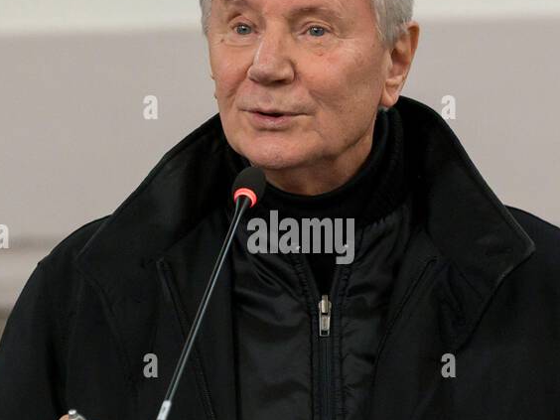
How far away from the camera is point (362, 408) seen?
15.4 ft

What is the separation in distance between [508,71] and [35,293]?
2878 mm

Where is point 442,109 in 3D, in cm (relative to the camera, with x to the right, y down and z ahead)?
(38, -23, 765)

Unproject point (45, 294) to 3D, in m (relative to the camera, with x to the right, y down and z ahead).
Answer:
(-0.36, 0.13, 5.00)

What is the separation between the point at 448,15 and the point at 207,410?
128 inches

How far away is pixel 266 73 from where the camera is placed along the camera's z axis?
479 centimetres

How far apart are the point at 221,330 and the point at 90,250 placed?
0.26 m

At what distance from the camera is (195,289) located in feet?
15.9

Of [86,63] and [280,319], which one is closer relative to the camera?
[280,319]

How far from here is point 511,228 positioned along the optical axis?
4.82m

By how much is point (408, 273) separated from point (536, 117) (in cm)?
290

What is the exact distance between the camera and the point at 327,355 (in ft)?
15.5

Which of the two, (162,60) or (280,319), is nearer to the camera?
(280,319)

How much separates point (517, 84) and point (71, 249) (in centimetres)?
276

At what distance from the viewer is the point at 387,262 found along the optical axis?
4928mm

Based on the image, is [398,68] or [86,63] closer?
[398,68]

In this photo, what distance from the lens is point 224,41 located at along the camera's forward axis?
4886 mm

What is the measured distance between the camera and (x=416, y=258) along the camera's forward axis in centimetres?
487

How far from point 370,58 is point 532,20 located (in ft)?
8.97

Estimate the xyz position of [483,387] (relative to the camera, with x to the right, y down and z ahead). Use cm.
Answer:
(29, 26, 473)

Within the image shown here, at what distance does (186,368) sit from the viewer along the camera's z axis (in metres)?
4.70
